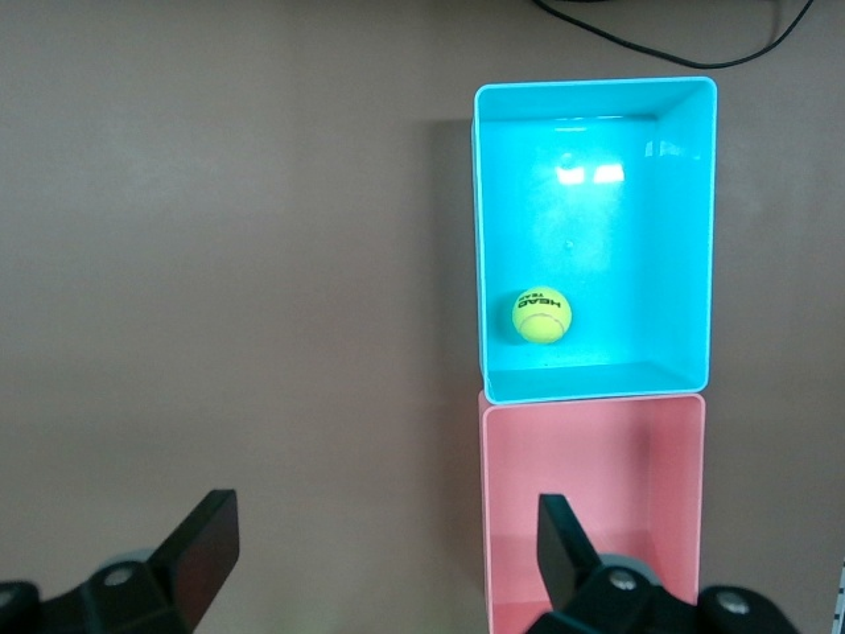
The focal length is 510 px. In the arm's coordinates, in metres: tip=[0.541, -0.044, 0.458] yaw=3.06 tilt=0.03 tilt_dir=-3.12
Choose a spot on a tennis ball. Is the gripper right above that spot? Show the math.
Tennis ball: pixel (541, 309)
Spot straight below the gripper: (403, 325)
Error right in the picture ≈ 0.155 m
Error up in the picture ≈ 0.022 m
Picture right, in the arm's axes = (cos(yaw), sin(yaw)) = (cos(3.06), sin(3.06)) = (-0.997, 0.082)
Picture up, in the arm's axes = (-sin(yaw), cos(yaw)) = (-0.082, -0.997)
Move = error right × picture right + error up × picture up = 0.155 × (-0.997, 0.082) + 0.022 × (-0.082, -0.997) = (-0.156, -0.009) m
Target = tip + move = (0.541, -0.044) + (-0.156, -0.009) = (0.385, -0.053) m
Length of the move = √((-0.156)² + (-0.009)²) = 0.156 m
Lined up (within 0.02 m)? 0.156 ≥ 0.02, so no
